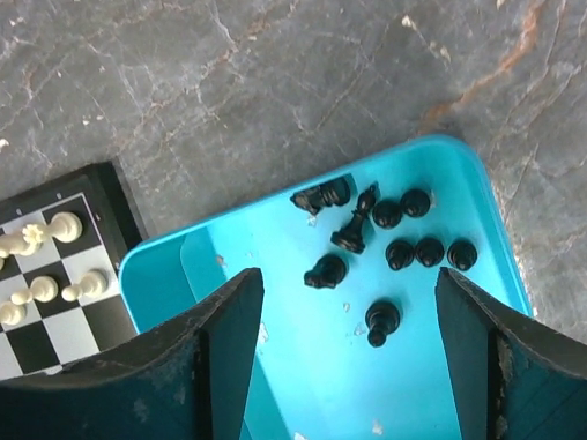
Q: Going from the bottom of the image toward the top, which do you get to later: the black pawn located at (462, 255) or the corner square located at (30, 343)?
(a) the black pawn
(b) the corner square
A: a
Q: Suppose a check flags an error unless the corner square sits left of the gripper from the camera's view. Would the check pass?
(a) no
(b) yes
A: b
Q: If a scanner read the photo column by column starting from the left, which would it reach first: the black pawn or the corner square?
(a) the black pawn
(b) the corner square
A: b
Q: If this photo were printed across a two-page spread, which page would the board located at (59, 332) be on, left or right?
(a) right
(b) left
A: b
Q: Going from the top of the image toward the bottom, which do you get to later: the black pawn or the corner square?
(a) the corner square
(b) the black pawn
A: a
